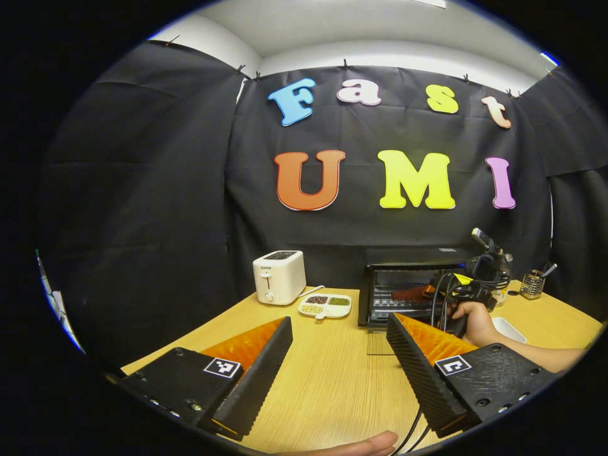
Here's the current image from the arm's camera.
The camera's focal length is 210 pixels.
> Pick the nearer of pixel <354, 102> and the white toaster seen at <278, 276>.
white toaster seen at <278, 276>
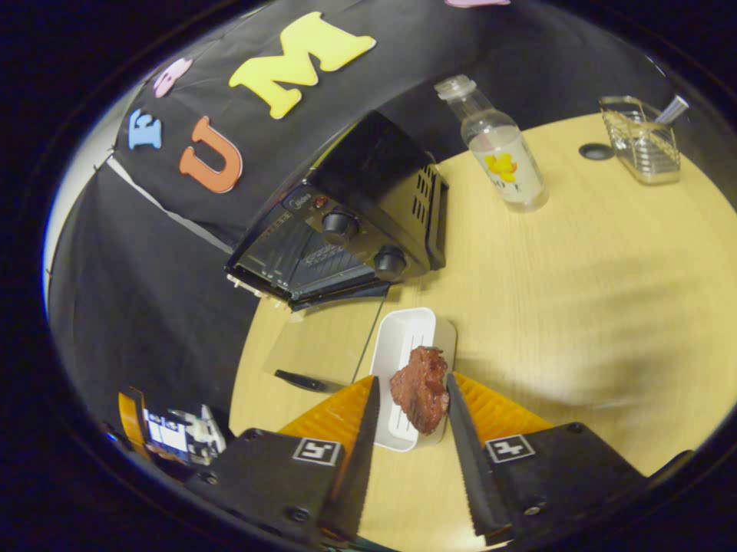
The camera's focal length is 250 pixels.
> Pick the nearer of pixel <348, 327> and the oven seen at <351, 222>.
oven seen at <351, 222>
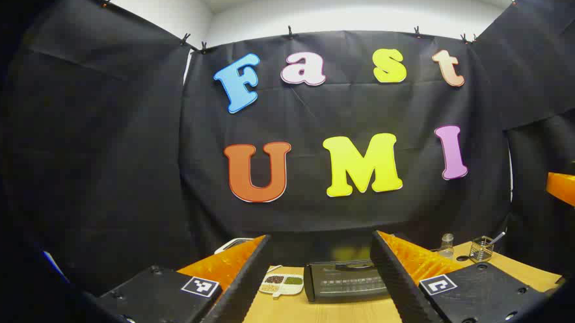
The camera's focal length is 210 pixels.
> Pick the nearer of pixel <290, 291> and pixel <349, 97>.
pixel <290, 291>
